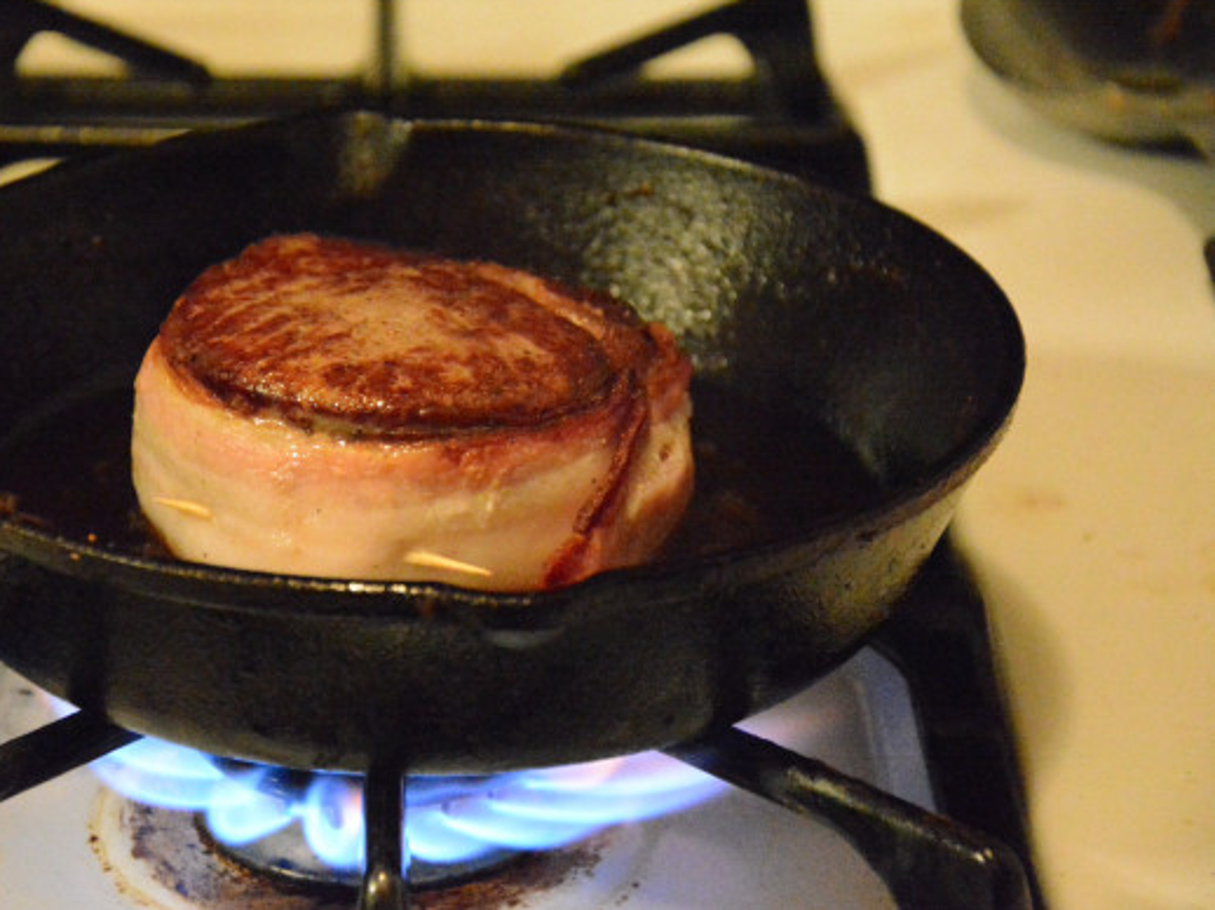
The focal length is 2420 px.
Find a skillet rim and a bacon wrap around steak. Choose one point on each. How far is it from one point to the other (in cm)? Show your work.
Skillet rim: at (470, 599), depth ≈ 37.1 cm
Bacon wrap around steak: at (406, 423), depth ≈ 43.6 cm
Offset in the image plane ≈ 3.0 cm
Depth offset = 43.6 − 37.1 = 6.5 cm
Straight-line distance = √(offset in the image plane² + depth offset²) = √(3.0² + 6.5²) = 7.2 cm
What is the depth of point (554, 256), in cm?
56.8
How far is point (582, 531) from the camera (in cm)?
44.4
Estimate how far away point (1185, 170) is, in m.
0.65
